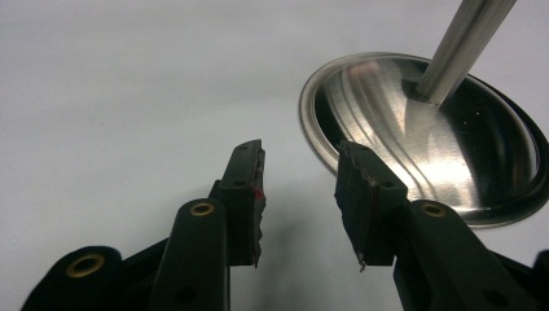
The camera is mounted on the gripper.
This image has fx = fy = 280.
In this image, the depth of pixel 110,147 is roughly 14.9 cm.
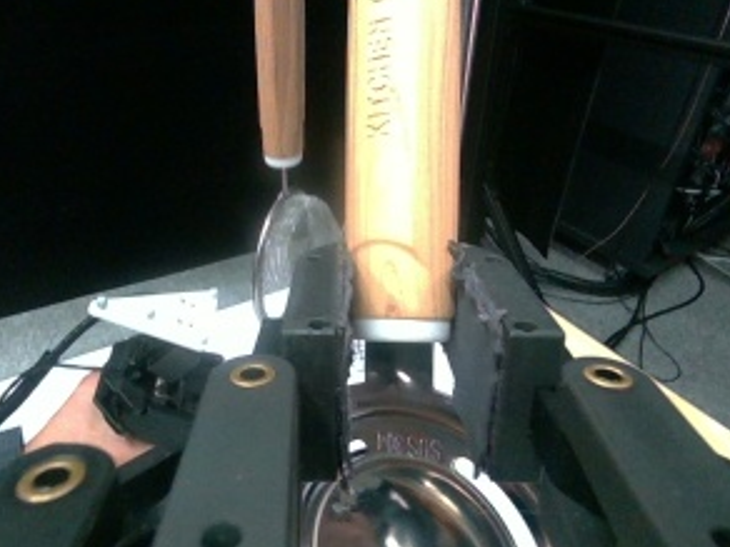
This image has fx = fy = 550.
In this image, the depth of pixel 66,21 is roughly 98.0 cm.
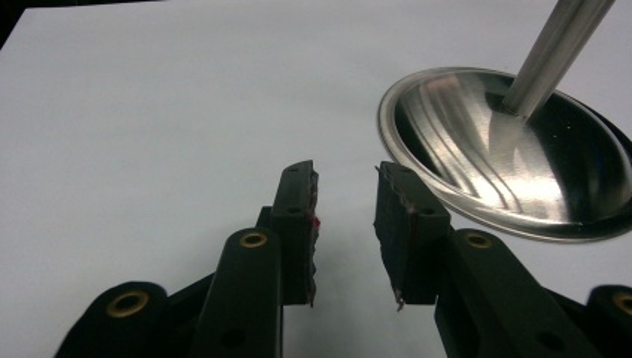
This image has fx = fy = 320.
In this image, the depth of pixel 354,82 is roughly 22.2 cm.
